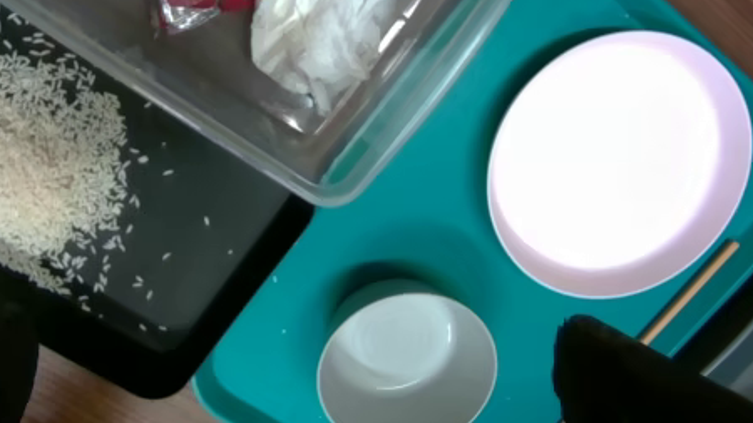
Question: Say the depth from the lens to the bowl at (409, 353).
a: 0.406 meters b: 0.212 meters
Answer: a: 0.406 meters

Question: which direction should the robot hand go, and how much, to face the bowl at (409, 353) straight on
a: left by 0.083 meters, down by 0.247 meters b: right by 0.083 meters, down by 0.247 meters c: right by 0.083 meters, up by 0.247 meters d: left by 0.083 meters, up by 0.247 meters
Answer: b: right by 0.083 meters, down by 0.247 meters

